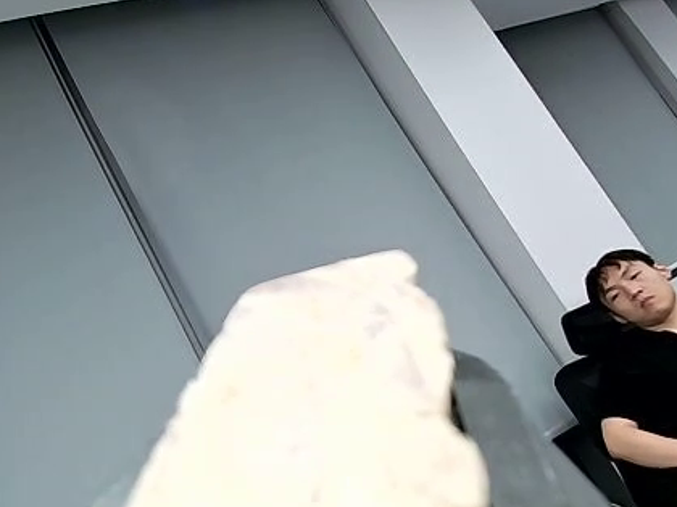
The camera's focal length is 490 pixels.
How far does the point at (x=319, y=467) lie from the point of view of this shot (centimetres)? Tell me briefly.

The point at (x=319, y=467) sits 5.8 cm from the camera.

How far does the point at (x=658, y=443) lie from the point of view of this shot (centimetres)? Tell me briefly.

The point at (x=658, y=443) sits 108.0 cm from the camera.

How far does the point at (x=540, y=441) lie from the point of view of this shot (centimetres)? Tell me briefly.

The point at (x=540, y=441) sits 6.7 cm from the camera.

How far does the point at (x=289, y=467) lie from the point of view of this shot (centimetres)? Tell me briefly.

The point at (x=289, y=467) sits 5.8 cm from the camera.

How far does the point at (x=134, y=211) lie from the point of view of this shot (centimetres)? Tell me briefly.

The point at (x=134, y=211) sits 167.6 cm from the camera.

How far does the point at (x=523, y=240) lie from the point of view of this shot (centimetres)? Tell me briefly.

The point at (x=523, y=240) sits 168.6 cm from the camera.

